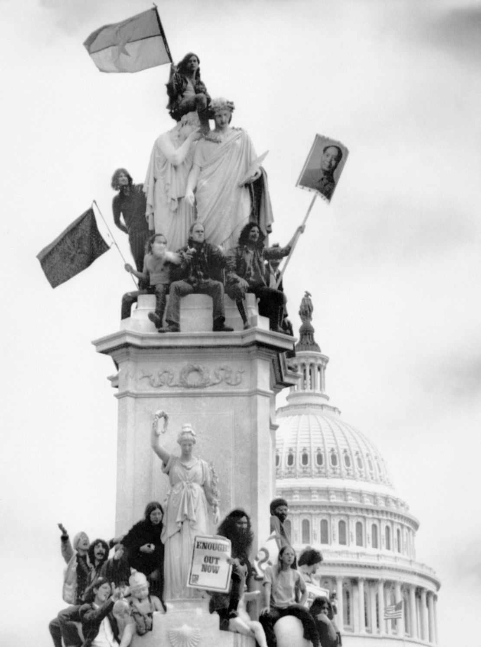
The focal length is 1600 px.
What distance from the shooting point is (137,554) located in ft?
76.6

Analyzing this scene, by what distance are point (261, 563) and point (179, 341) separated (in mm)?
3852

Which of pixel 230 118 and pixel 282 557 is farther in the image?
pixel 230 118

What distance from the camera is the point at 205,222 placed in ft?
85.9

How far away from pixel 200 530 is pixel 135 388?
3044 mm

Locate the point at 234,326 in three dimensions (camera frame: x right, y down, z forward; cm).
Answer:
(-10, 5, 2527)

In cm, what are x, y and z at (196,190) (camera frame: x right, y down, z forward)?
(-73, -220, 2639)

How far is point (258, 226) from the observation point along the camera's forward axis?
26188mm

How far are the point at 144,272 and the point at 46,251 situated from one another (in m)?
1.98

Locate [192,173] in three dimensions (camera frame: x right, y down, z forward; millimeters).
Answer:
(-794, -2492, 26438)

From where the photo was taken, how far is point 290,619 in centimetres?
2239

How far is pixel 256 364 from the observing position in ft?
81.6

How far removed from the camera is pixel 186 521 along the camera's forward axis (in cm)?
2294

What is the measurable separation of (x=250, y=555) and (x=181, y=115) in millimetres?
7927

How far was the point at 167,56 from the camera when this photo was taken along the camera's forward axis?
2703 cm

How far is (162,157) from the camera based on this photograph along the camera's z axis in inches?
1047

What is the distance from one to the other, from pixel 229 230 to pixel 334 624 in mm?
6681

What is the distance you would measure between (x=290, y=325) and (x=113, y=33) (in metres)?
5.85

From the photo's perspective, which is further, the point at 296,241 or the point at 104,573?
the point at 296,241

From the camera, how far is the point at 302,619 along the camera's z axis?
73.6 feet
